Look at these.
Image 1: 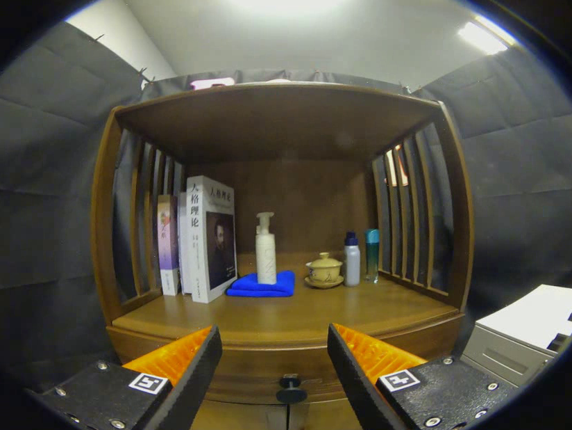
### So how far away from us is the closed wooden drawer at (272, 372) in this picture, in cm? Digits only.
22.3

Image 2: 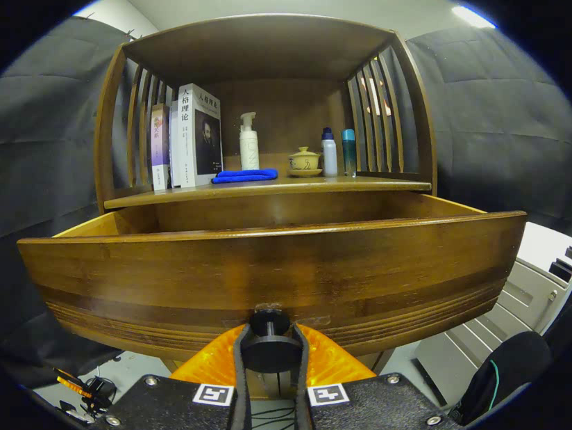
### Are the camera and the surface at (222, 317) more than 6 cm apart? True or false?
True.

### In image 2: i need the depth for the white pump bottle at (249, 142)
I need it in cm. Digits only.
51.6

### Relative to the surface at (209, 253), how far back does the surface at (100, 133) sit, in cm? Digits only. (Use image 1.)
34.5

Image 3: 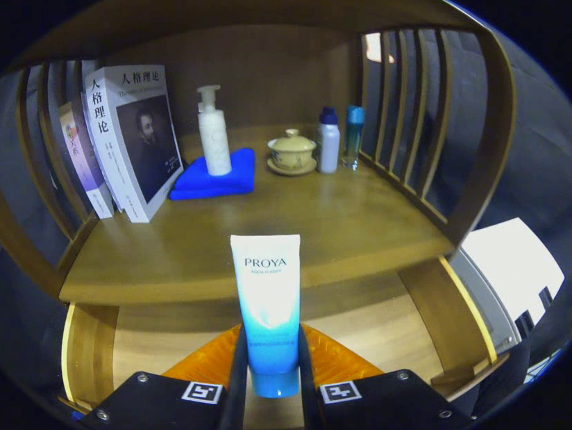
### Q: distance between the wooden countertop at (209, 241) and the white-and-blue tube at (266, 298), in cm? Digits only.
16.9

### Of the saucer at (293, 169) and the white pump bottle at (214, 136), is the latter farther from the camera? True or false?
False.

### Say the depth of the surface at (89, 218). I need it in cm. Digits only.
26.6

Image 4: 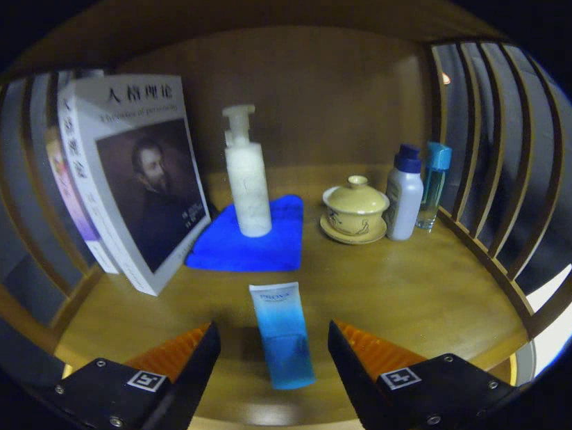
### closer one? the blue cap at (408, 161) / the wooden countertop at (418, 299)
wooden countertop

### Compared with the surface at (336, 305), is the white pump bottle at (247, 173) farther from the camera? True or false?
True.

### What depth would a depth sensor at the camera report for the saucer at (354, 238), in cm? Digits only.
26.6

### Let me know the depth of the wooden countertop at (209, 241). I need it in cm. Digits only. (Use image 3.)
26.0

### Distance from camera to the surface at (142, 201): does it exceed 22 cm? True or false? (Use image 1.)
True.

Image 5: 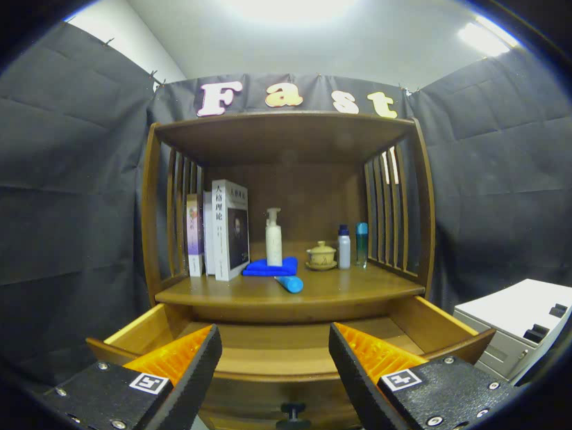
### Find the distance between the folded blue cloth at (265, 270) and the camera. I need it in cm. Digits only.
55.7

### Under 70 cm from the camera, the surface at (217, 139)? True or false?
True.

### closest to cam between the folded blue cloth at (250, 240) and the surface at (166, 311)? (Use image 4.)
surface at (166, 311)

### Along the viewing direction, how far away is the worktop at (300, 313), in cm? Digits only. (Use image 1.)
33.5

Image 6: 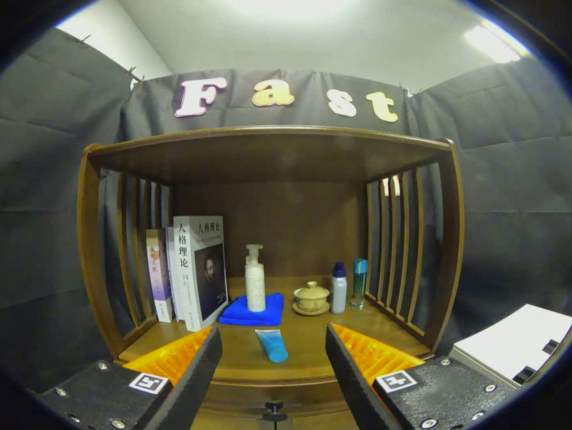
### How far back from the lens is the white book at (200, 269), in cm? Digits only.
40.2

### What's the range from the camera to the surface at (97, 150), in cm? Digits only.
23.2

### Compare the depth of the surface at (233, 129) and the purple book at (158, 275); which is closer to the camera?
surface at (233, 129)

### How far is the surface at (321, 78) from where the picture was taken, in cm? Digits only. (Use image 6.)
115.3

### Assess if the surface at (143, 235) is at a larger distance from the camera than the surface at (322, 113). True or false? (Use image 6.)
False.

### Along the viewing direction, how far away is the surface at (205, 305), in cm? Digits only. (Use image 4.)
20.1

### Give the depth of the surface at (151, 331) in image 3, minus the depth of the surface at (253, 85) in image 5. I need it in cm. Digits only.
-100.5

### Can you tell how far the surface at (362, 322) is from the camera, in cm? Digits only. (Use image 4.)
17.3

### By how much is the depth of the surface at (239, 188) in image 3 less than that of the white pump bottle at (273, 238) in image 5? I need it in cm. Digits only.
26.5

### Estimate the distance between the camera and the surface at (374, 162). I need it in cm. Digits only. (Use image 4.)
34.6

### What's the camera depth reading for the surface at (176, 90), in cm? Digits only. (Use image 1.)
107.8

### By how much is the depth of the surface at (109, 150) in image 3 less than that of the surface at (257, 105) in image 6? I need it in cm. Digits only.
86.8

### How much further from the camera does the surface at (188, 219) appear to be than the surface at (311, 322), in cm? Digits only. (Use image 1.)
9.0

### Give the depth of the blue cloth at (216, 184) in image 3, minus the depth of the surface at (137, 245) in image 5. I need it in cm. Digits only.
-56.5

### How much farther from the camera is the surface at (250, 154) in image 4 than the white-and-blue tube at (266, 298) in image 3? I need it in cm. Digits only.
12.3

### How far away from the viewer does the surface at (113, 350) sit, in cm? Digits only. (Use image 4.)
13.2

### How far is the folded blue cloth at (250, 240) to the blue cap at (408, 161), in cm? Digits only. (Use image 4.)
21.4

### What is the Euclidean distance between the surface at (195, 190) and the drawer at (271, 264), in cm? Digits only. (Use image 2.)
22.5

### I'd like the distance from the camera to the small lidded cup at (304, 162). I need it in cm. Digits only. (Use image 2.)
51.6

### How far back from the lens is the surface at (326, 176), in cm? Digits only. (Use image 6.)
53.6

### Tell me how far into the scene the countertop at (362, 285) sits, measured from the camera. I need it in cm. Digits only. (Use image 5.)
43.1

